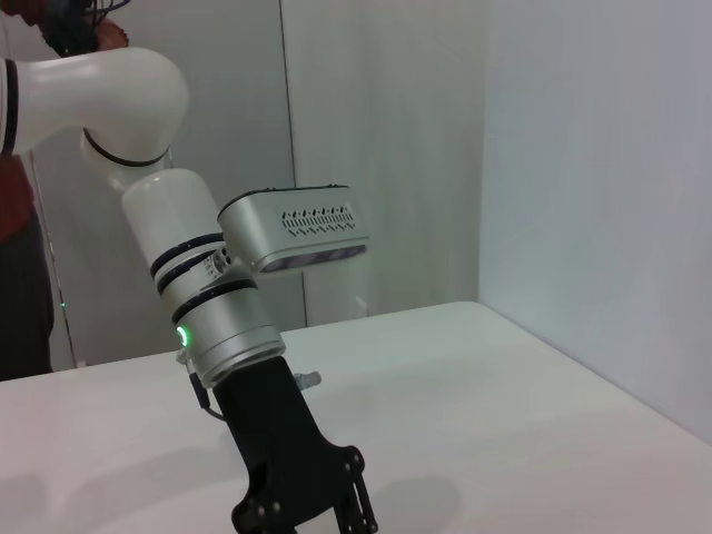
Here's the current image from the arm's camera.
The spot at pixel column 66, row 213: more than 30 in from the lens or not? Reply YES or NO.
YES.

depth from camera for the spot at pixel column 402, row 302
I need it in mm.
About 1406 mm.

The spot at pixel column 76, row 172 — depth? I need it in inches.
About 67.8 in.

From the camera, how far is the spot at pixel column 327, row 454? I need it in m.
About 0.372 m.

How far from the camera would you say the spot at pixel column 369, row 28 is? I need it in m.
About 1.379 m.

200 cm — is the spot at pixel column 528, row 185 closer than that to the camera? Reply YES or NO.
YES.

